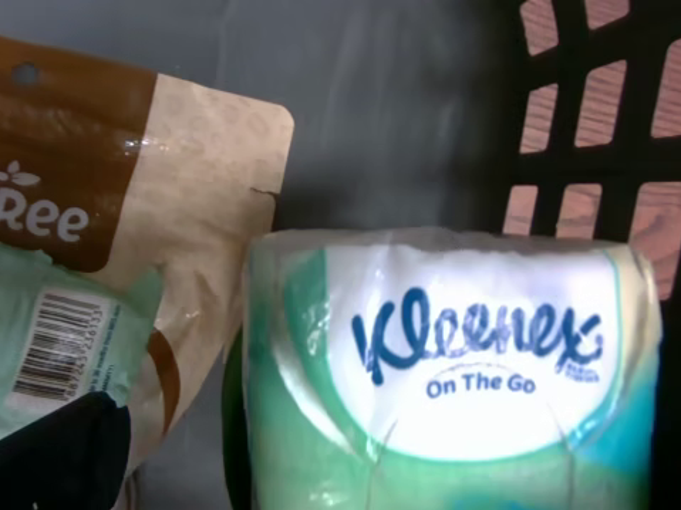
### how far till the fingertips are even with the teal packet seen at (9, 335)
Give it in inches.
approx. 0.7 inches

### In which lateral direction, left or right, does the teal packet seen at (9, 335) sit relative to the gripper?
left

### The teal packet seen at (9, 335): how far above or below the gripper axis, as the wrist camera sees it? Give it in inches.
0.3 inches up

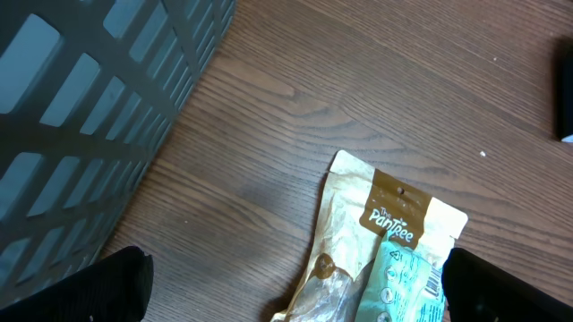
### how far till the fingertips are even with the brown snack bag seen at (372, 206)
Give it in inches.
approx. 6.4 inches

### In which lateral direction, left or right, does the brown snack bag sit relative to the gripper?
right

